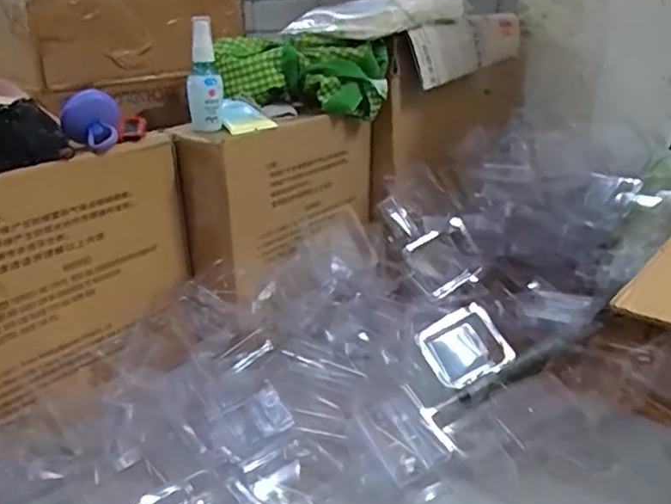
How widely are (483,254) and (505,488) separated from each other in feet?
1.091

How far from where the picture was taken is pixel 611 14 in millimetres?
980

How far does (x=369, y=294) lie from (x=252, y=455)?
0.251 m

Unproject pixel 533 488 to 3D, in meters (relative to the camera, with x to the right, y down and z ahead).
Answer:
(0.169, 0.203, 0.553)

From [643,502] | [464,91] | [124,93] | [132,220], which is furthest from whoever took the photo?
[464,91]

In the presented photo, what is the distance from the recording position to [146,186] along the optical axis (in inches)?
25.91

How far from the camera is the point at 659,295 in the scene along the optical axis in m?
0.498

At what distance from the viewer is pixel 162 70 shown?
897 mm

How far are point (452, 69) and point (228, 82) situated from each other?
0.316 meters

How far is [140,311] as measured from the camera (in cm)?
68.2

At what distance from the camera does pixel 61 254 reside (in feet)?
1.940

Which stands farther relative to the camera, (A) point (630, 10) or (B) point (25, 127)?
(A) point (630, 10)

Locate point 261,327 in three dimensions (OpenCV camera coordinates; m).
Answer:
(-0.079, 0.080, 0.660)

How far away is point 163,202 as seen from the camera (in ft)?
2.240

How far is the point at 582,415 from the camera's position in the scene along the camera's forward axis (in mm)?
638

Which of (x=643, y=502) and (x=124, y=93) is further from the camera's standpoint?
(x=124, y=93)

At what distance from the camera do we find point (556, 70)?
42.16 inches

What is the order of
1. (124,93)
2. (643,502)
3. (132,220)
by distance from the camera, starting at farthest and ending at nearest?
(124,93) → (132,220) → (643,502)

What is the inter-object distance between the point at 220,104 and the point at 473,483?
1.536 feet

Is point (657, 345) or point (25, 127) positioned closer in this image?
point (25, 127)

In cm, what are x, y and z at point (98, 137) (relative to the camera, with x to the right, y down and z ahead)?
(-23.9, -11.6, 60.8)

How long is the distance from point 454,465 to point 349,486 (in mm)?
99

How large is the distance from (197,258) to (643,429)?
488 millimetres
